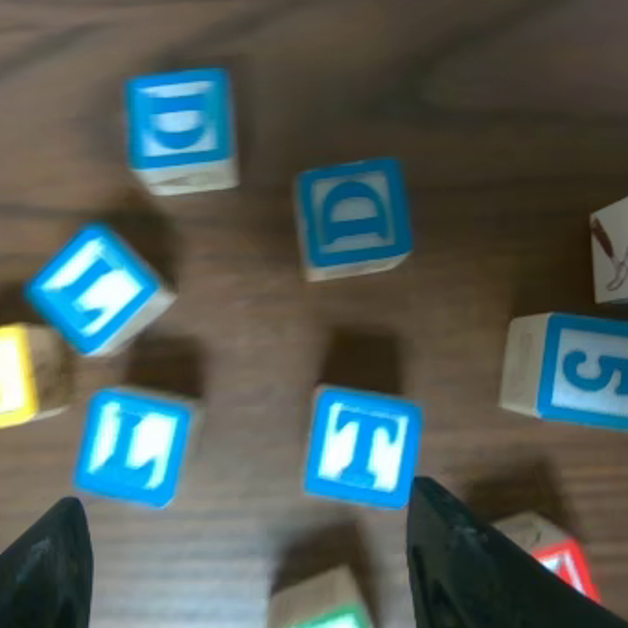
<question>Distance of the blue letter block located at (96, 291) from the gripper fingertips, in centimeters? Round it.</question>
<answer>Estimated at 11 centimeters.</answer>
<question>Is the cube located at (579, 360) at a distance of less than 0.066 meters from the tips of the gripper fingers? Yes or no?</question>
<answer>no</answer>
